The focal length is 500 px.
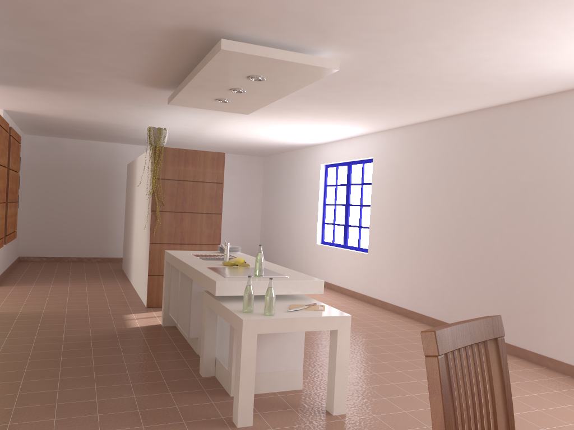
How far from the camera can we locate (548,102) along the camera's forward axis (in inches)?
182

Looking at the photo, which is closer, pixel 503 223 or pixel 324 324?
pixel 324 324

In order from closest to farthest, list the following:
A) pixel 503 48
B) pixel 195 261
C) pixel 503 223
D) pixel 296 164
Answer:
pixel 503 48 → pixel 195 261 → pixel 503 223 → pixel 296 164

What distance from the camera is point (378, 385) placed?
3800 millimetres

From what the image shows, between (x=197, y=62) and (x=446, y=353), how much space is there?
3.61m

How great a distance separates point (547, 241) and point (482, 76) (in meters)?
1.65

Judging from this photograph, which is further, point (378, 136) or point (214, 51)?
point (378, 136)

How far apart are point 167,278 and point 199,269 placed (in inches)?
56.7

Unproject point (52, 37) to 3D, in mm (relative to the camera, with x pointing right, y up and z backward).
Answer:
(-1740, 1323, -3695)

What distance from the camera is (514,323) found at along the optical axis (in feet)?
15.9

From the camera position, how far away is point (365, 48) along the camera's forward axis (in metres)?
3.58

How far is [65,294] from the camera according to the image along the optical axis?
6.73 m

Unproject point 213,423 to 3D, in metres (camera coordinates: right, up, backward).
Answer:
(-0.44, -1.26, -2.99)

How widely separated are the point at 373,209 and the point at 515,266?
266cm

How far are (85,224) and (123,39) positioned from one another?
289 inches

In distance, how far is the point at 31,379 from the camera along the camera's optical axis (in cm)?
354

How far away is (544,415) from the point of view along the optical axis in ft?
11.1

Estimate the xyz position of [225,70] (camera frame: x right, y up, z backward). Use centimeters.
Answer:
(-48, 112, -386)

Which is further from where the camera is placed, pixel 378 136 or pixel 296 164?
pixel 296 164

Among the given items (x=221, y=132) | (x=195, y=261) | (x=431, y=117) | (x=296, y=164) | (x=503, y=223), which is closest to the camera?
(x=195, y=261)

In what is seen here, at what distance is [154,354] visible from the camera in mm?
4273

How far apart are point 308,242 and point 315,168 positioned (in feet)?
4.56

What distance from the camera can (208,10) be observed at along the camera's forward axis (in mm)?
3035
